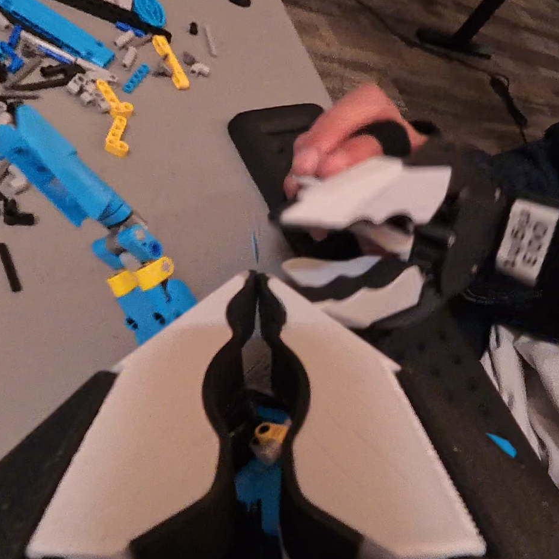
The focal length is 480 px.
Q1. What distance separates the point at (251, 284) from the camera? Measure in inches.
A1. 5.1 in

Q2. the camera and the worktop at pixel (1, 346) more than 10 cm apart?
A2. yes

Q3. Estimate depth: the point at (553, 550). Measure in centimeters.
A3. 6.2 cm

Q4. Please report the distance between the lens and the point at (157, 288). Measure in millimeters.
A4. 179 mm

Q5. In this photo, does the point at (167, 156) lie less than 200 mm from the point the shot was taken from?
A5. no

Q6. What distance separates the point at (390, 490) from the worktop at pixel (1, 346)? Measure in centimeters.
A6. 24.3 cm

